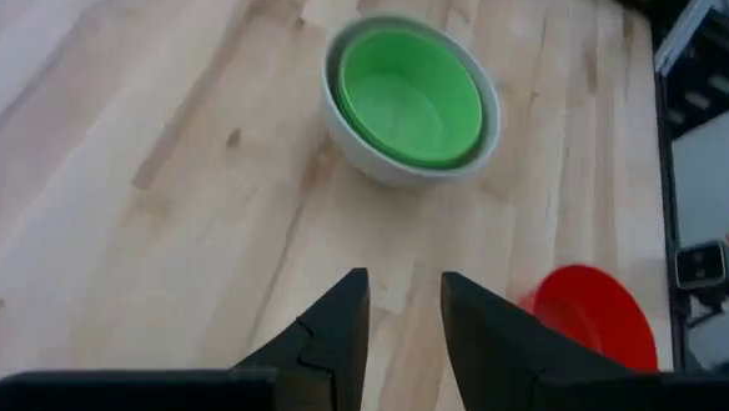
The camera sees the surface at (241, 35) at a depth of 0.422 m.
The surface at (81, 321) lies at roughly 0.251 m from the camera.
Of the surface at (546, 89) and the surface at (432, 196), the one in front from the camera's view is the surface at (432, 196).
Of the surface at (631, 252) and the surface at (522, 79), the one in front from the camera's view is the surface at (631, 252).
